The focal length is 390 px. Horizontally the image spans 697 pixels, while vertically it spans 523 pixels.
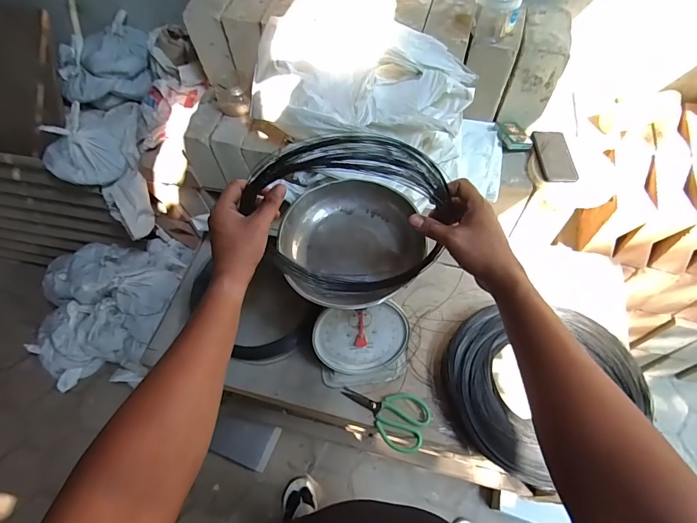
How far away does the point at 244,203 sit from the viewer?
0.478 m

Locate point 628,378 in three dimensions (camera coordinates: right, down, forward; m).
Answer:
(0.510, 0.213, 0.704)

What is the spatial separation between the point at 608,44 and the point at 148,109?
130.4 cm

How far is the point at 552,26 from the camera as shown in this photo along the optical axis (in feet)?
2.898

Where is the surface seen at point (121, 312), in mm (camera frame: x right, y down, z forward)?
(-756, 170, 1288)

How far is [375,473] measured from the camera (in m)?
1.337

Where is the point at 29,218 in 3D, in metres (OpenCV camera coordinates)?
(-1.222, -0.164, 1.481)

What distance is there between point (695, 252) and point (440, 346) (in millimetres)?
673

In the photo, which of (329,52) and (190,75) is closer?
(329,52)

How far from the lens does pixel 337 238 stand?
2.319 ft

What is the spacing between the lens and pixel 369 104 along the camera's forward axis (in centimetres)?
84.6

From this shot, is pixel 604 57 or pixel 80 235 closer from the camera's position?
pixel 604 57

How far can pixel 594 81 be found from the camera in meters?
1.045

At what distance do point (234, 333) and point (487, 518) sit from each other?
1227 mm

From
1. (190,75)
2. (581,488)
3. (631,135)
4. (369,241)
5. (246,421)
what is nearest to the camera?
(581,488)

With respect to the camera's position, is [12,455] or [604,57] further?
[12,455]

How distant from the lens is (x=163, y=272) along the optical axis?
4.287 feet

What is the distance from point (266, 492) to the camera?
1.311m

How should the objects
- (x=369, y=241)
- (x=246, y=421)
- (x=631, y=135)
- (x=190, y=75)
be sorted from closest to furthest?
(x=369, y=241)
(x=631, y=135)
(x=190, y=75)
(x=246, y=421)

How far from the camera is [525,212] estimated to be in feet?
3.097

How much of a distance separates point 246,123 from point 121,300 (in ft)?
2.343

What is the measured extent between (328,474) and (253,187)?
120.8 cm

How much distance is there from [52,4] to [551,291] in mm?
1852
